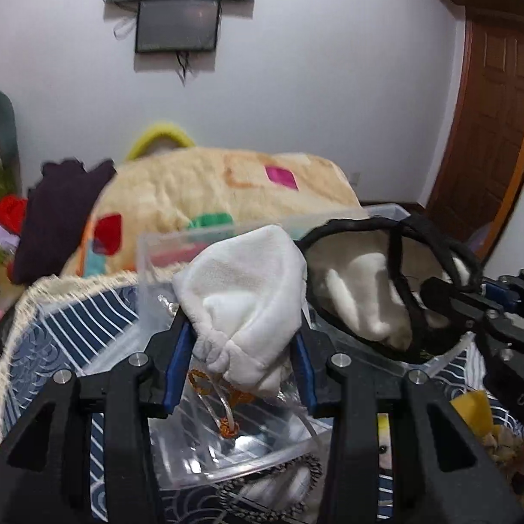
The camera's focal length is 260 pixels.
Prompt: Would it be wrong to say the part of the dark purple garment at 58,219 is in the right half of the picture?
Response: yes

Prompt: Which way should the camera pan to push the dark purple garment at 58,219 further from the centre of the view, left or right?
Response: right

